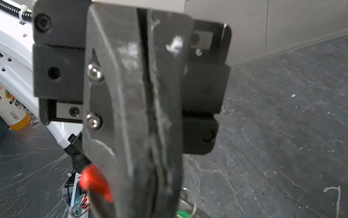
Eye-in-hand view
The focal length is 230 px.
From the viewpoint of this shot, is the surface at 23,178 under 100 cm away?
yes
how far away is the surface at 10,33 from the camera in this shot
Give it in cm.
about 23.9 cm
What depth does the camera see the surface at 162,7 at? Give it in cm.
about 10.6 cm
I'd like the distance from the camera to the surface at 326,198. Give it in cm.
about 40.4 cm
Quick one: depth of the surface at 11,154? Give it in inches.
about 23.2 in
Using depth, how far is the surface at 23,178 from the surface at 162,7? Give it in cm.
about 59.0 cm
